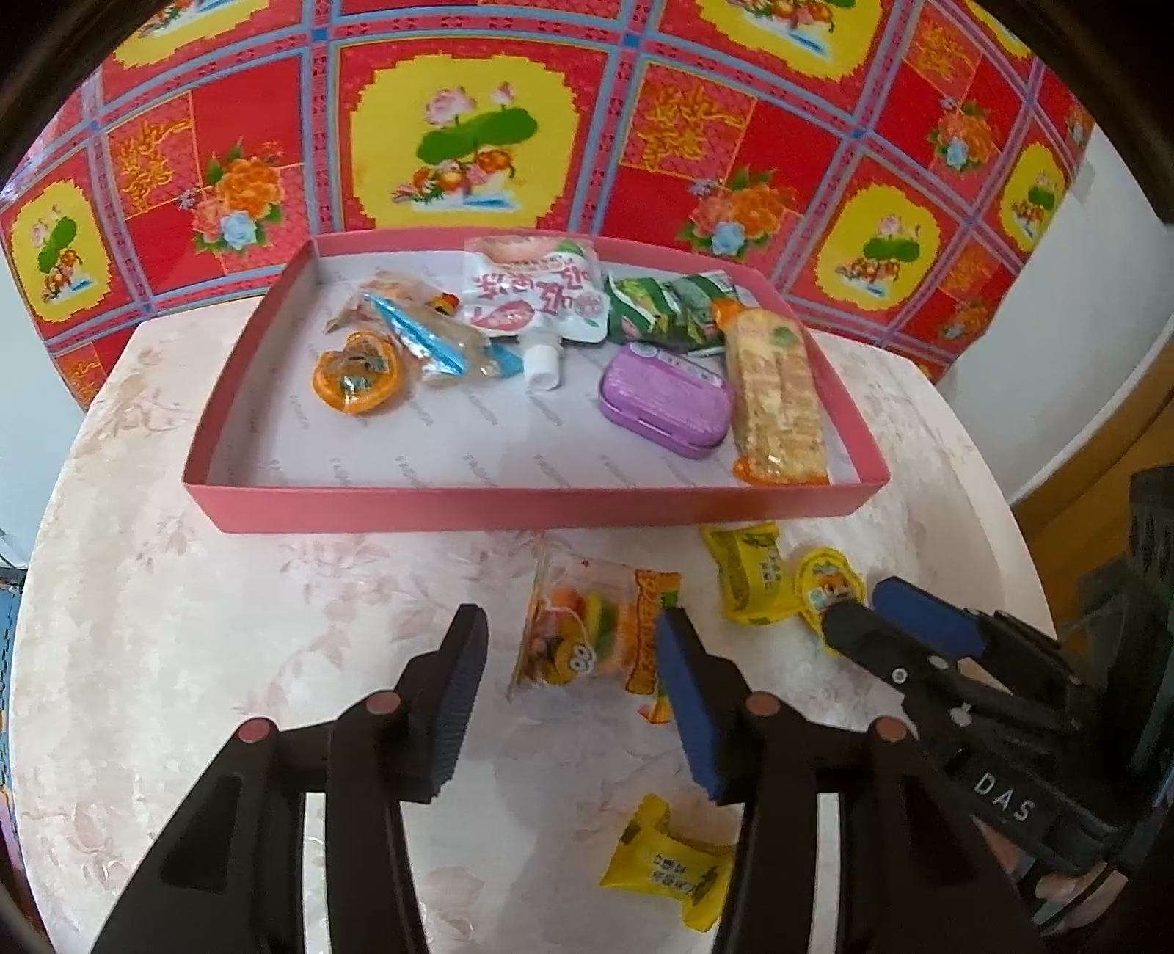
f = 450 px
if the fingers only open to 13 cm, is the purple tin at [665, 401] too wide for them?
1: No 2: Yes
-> 1
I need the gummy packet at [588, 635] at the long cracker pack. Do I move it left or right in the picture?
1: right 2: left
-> 1
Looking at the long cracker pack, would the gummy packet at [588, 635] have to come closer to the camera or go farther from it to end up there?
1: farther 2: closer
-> 1
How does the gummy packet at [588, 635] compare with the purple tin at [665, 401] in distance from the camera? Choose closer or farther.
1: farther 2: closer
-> 2
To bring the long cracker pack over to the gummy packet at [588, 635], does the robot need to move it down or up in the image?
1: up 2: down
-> 2
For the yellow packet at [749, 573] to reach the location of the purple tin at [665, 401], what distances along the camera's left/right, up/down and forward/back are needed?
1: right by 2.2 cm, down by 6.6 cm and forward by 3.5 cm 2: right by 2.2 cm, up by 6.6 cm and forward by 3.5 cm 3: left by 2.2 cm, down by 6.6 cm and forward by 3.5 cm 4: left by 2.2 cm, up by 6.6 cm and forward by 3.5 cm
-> 4
